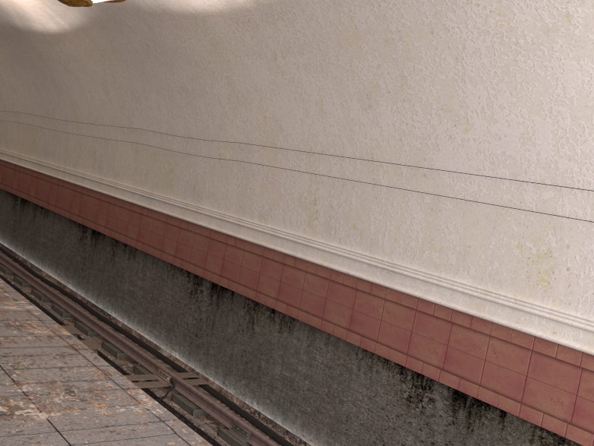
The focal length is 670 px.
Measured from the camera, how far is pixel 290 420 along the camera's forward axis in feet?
25.4

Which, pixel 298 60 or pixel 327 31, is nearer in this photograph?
pixel 327 31

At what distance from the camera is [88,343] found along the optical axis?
29.2ft

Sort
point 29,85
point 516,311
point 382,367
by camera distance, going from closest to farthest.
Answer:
1. point 516,311
2. point 382,367
3. point 29,85

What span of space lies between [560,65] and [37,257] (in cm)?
1189

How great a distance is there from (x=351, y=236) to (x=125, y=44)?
474 centimetres

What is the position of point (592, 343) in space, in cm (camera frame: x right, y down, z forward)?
(221, 90, 518)

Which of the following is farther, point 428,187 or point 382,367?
point 382,367

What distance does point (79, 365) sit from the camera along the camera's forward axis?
557 cm

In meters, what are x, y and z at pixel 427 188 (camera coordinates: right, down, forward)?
(1.21, -0.32, 6.32)

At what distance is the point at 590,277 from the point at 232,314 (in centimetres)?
474

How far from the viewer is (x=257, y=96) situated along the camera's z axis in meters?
7.89

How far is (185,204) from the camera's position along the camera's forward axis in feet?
31.5

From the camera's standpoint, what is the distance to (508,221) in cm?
571

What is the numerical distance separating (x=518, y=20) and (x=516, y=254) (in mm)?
1912

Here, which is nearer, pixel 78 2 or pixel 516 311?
pixel 516 311

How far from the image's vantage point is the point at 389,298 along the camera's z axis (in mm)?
6700

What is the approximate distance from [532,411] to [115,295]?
24.8ft

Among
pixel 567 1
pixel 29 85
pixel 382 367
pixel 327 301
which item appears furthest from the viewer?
pixel 29 85

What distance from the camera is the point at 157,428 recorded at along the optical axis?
461cm

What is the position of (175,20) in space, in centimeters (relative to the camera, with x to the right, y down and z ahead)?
(-149, -247, 811)

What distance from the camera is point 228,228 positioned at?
8.81m

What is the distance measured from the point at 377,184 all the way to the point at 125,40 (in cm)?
474
